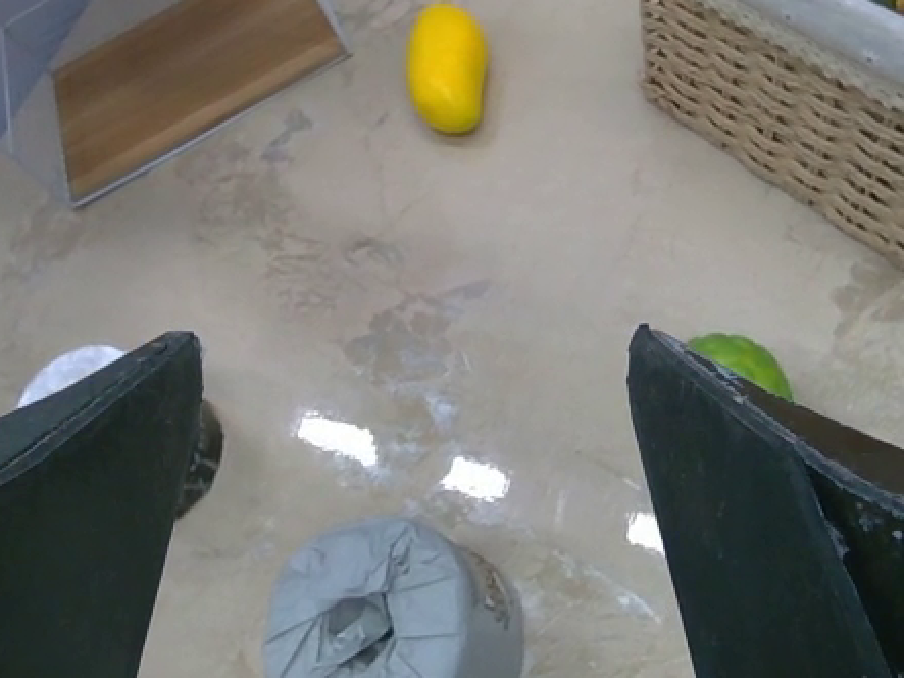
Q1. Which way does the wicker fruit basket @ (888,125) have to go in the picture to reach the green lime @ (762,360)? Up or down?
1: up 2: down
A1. 2

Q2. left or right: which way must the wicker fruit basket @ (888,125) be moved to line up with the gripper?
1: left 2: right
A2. 1

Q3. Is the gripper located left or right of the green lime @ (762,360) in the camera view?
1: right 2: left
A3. 2

